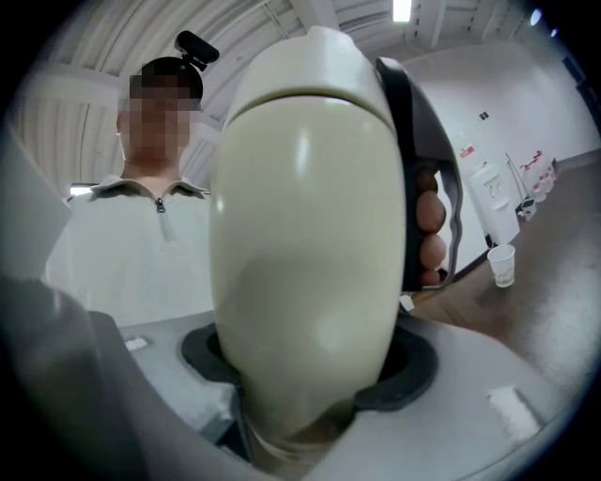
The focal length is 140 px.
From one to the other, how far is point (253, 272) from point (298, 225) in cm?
2.7

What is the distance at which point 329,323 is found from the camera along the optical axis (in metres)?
0.06

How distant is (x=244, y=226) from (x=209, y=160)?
2460 millimetres

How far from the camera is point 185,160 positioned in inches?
57.12

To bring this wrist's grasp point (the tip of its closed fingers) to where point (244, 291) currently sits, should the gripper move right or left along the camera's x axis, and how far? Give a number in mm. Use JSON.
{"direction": "left", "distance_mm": 19}

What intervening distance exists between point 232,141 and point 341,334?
105mm

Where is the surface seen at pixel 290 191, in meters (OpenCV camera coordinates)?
(-0.006, -0.019, 0.055)

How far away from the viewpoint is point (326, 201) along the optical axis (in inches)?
2.16

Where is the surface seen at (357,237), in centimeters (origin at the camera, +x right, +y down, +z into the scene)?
(2.1, -0.1, 5.5)

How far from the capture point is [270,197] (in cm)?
5.5

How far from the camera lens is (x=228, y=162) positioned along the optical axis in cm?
5.7

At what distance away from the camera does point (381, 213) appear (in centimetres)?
5.5

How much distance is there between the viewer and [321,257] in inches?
2.20

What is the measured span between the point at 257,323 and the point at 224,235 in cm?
4.2

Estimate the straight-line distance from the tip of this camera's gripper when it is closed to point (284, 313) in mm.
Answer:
55

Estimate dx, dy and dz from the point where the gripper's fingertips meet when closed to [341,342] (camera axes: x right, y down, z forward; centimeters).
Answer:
(2.4, -0.5, -5.1)

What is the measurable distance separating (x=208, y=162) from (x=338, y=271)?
8.210 feet

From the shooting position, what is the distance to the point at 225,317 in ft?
0.19

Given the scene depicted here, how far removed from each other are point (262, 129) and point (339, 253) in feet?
0.22

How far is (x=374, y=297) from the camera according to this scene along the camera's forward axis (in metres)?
0.06

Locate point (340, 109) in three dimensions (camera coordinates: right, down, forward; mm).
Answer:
(18, -66, 56)
